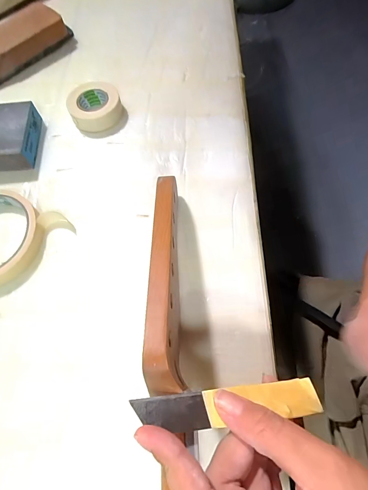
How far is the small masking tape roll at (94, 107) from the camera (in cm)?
33.5
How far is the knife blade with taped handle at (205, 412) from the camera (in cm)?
16.2
